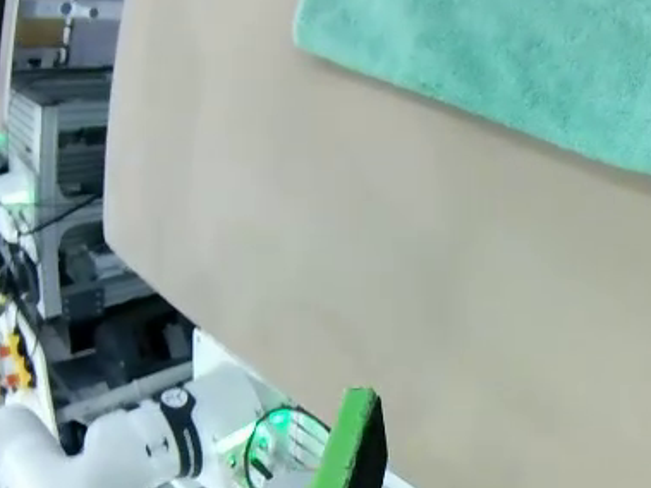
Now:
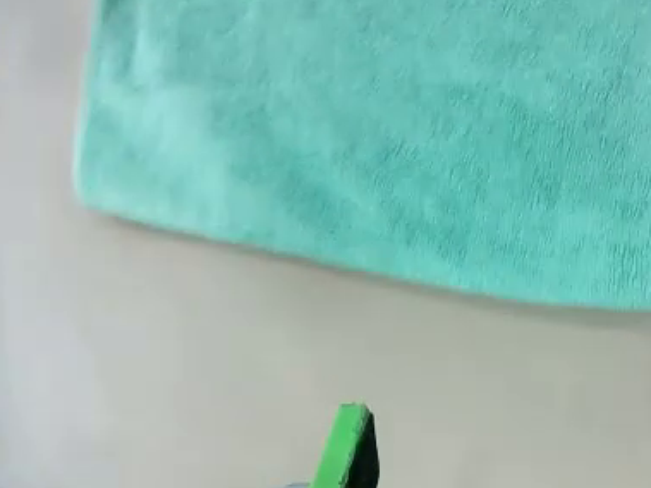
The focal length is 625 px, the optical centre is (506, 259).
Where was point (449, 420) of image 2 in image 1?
[532, 243]
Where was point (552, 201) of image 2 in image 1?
[634, 95]
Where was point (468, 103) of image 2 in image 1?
[591, 19]
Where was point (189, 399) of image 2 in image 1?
[343, 205]
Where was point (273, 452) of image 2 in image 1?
[397, 253]
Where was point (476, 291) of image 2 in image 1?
[571, 148]
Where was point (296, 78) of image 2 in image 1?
out of view
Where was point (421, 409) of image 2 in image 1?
[515, 232]
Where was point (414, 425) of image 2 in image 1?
[507, 244]
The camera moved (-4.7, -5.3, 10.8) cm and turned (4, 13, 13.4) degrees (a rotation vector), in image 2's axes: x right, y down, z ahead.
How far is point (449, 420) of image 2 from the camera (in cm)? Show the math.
Match in image 1: (532, 243)
Lens distortion: small
Without the rotation = (532, 243) rotated by (-4, -13, -13.4) degrees = (391, 298)
Disparity in y = 298 - 420 = -122 px
Pixels from centre = 298 - 259 = 39 px
Depth = (focal length × move down - pixels from centre × move ahead) / disparity = (625 × (-5.3) - 39 × 10.8) / (-122) = (-3312.5 - 421.2) / (-122) = -3733.7 / (-122) = 30.6 cm
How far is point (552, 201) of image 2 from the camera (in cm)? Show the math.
Match in image 1: (634, 95)
Lens distortion: small
Without the rotation = (634, 95) rotated by (-4, -13, -13.4) degrees = (456, 135)
Disparity in x = 456 - 552 = -96 px
Pixels from centre = 456 - 506 = -50 px
Depth = (focal length × move right - pixels from centre × move ahead) / disparity = (625 × (-4.7) - (-50) × 10.8) / (-96) = (-2937.5 - (-540)) / (-96) = -2397.5 / (-96) = 25.0 cm
